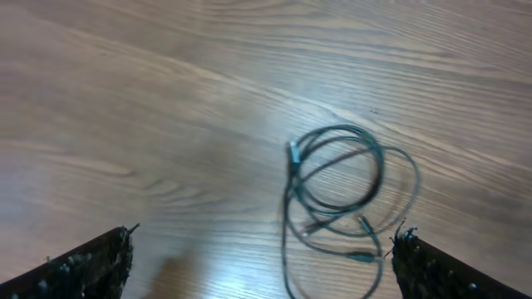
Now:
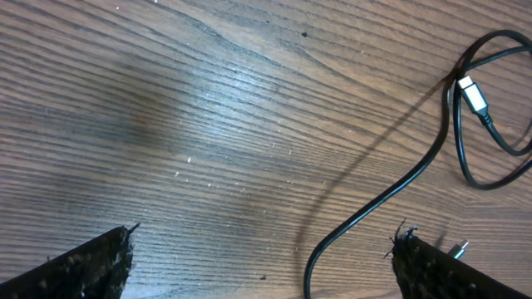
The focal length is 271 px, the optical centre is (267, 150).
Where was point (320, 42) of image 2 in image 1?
[382, 115]
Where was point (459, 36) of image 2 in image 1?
[471, 108]
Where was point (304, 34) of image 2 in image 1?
[374, 112]
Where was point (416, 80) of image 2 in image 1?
[440, 133]
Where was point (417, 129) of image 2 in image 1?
[441, 160]
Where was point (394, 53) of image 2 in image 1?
[425, 119]
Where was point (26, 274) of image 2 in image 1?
on the gripper
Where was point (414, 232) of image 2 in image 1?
on the gripper
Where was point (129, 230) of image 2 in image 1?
on the gripper
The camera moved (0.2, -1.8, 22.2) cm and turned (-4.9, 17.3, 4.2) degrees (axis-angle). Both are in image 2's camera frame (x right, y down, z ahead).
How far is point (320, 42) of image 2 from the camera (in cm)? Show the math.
In image 1: (382, 115)
Lens distortion: small
Without the rotation = (382, 115) rotated by (4.9, -17.3, -4.2) degrees = (292, 90)
Shift in y = 90 - 42 = 48 px
Pixels from centre = 90 - 150 = -60 px
Depth = (focal length × move down - pixels from centre × move ahead) / shift = (271 × (-1.8) - (-60) × 22.2) / 48 = (-487.8 - (-1332)) / 48 = 844.2 / 48 = 17.6 cm
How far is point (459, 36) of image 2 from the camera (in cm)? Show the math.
In image 1: (471, 108)
Lens distortion: small
Without the rotation = (471, 108) rotated by (4.9, -17.3, -4.2) degrees = (362, 82)
Shift in x = 362 - 459 = -97 px
Pixels from centre = 362 - 267 = 95 px
Depth = (focal length × move right - pixels from centre × move ahead) / shift = (271 × 0.2 - 95 × 22.2) / (-97) = (54.2 - 2109) / (-97) = -2054.8 / (-97) = 21.2 cm
